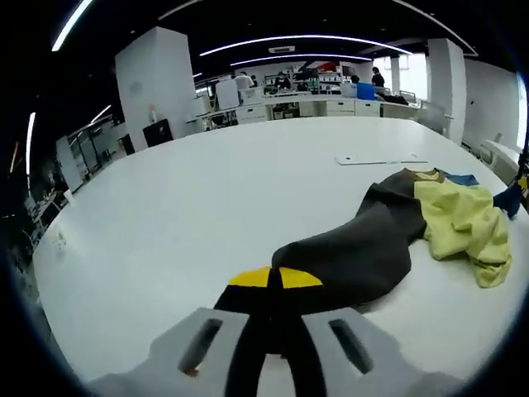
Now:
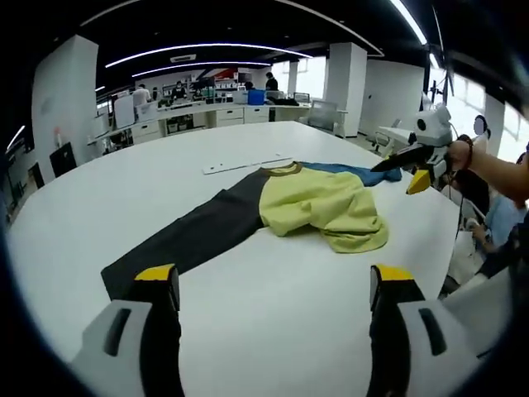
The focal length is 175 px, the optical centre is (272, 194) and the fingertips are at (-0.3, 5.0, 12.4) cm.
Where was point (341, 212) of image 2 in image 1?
[489, 238]
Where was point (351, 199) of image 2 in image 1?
[496, 222]
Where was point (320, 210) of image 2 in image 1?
[479, 233]
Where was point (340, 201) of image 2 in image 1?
[490, 223]
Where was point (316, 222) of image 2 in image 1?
[473, 249]
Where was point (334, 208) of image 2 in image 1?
[487, 231]
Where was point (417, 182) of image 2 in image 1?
out of view
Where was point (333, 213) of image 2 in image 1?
[486, 238]
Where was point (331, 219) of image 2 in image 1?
[484, 246]
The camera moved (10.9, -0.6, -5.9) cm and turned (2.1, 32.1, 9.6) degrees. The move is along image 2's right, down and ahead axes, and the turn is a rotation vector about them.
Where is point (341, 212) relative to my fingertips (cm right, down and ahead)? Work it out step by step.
Match in image 1: (489, 238)
Lens distortion: too large to triangulate
Depth by eye ≈ 29.4 cm
Right of the camera ≈ 12.4 cm
Down from the camera ≈ 3.3 cm
From the fingertips = (right, down, depth) - fingertips = (12.4, 3.3, 29.4) - (-0.3, 5.0, 12.4) = (12.7, -1.7, 17.0) cm
If I closed now, would that point be between the fingertips? no
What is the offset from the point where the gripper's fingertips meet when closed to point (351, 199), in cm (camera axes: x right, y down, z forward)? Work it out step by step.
Match in image 1: (496, 222)
Lens distortion: too large to triangulate
Depth by eye ≈ 30.4 cm
Right of the camera ≈ 14.9 cm
Down from the camera ≈ 0.9 cm
From the fingertips = (right, down, depth) - fingertips = (14.9, 0.9, 30.4) - (-0.3, 5.0, 12.4) = (15.2, -4.1, 18.0) cm
If I closed now, would that point be between the fingertips? no
